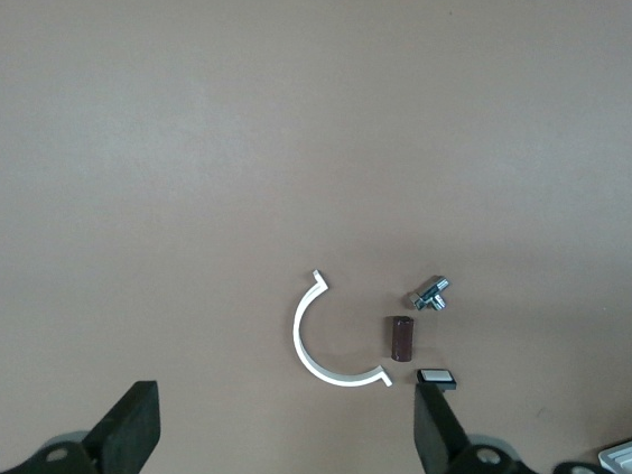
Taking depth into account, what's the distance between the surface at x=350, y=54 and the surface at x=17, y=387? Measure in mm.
697 millimeters.

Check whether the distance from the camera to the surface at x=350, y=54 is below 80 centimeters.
Yes.

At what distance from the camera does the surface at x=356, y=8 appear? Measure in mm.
599 millimeters.

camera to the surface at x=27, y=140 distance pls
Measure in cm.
61.0 centimeters.

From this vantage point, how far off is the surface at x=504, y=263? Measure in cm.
63.9 centimeters.

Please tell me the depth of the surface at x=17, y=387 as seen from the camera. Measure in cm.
64.9 centimeters.

